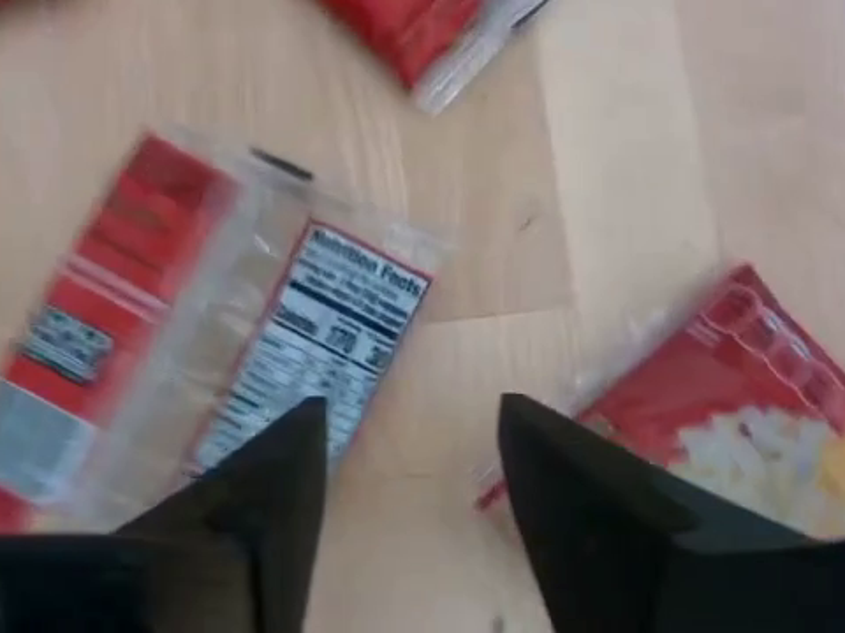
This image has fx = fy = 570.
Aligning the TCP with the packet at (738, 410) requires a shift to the right.
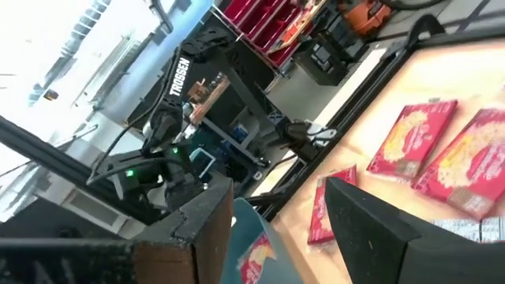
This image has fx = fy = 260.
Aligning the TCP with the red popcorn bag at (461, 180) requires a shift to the right.
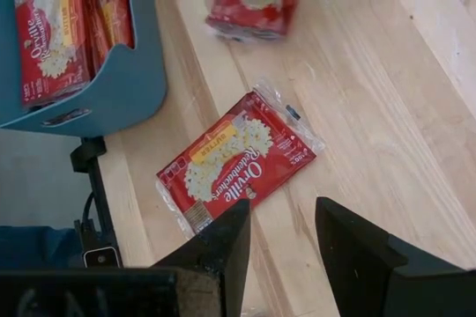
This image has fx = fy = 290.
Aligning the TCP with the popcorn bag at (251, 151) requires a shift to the left.
